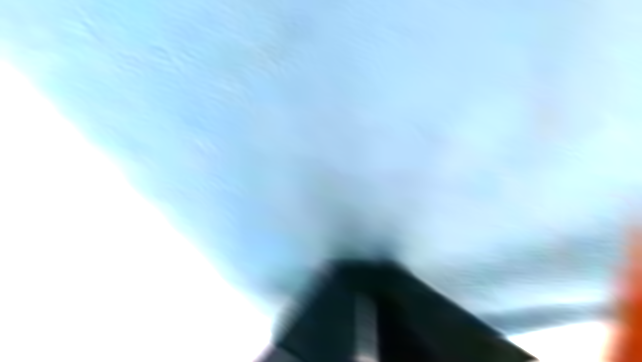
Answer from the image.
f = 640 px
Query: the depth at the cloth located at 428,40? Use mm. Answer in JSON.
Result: {"estimate_mm": 97}
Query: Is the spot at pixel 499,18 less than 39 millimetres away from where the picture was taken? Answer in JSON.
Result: {"estimate": false}
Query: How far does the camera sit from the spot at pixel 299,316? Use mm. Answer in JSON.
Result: {"estimate_mm": 82}
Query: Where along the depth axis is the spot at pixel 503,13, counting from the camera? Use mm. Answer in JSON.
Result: {"estimate_mm": 96}
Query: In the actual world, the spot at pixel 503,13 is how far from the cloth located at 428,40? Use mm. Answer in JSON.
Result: {"estimate_mm": 12}
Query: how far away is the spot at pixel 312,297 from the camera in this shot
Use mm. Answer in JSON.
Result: {"estimate_mm": 88}
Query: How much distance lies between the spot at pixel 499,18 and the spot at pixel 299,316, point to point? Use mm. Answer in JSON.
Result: {"estimate_mm": 53}
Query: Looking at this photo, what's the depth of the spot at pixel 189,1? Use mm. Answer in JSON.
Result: {"estimate_mm": 86}
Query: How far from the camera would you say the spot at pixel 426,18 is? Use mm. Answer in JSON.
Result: {"estimate_mm": 94}
